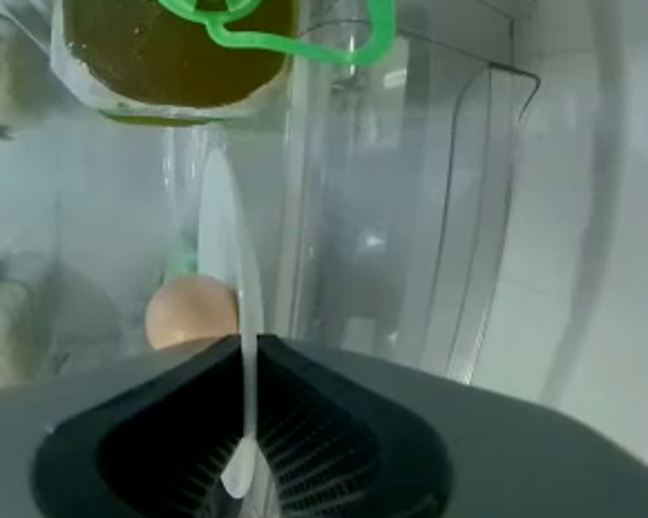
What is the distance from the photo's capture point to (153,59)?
86 mm

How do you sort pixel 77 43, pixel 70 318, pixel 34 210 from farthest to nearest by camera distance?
pixel 70 318
pixel 34 210
pixel 77 43

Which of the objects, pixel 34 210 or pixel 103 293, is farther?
pixel 103 293

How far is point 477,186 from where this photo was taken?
190 mm

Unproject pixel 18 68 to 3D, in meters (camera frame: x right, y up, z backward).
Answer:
(-0.229, 0.136, -0.162)

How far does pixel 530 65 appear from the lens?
175 mm

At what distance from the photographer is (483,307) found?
22.7 cm

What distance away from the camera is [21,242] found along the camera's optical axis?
30.1 centimetres

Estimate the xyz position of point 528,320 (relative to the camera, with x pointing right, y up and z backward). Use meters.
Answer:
(0.129, -0.042, -0.212)

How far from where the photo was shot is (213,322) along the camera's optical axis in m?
0.127

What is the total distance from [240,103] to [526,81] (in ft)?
0.566

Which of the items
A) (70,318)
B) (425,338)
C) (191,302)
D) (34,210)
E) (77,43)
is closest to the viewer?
(77,43)

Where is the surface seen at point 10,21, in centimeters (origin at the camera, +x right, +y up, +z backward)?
(-23.3, 17.0, -14.2)

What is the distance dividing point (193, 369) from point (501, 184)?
19.6 centimetres

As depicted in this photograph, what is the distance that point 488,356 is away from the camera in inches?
9.30

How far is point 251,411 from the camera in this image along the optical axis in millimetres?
112

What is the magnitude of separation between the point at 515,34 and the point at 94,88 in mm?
233

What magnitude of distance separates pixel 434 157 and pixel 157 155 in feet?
1.027

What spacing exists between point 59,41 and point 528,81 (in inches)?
9.58

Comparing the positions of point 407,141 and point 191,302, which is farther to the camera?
point 407,141

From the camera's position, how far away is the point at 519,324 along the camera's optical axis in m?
0.217

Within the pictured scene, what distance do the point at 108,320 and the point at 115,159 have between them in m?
0.206

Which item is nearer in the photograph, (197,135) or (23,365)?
(23,365)
